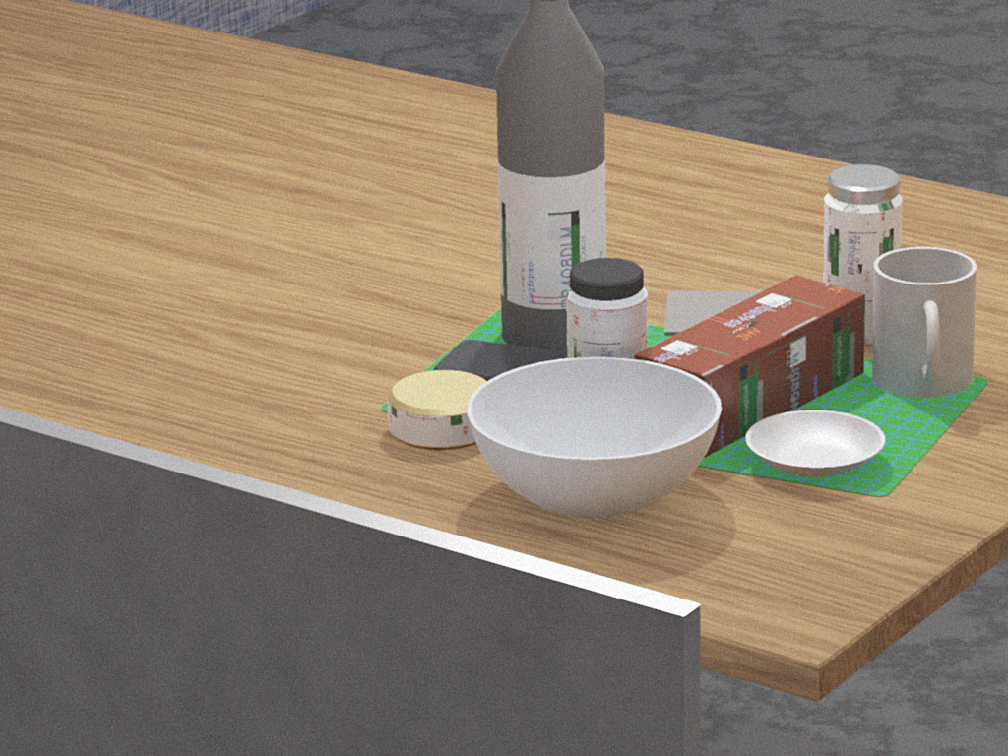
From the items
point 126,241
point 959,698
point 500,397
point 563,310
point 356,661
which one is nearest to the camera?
point 356,661

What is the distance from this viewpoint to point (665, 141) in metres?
3.80

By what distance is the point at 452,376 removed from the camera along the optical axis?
10.509ft

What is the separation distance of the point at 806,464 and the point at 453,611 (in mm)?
475

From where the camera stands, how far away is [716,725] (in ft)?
14.19

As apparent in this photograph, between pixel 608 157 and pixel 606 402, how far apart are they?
0.67 meters

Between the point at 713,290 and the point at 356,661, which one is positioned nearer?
the point at 356,661

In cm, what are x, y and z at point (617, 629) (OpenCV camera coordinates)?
(7.5, 16.5, 265.0)

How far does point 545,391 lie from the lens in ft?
10.28

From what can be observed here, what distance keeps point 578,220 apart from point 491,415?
0.26 meters

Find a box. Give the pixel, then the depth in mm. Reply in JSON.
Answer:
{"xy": [771, 351], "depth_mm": 3169}

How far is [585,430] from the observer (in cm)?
313.4

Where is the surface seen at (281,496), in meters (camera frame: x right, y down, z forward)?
(-0.154, 0.082, 2.795)

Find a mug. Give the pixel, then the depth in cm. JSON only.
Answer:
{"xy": [923, 322], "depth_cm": 320.8}

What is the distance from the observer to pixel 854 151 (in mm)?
5963

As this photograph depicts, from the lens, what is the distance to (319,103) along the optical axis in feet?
12.86

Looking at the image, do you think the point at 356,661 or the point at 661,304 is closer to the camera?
the point at 356,661

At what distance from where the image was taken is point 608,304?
10.275 feet

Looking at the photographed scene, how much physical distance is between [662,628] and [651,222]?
1025 millimetres
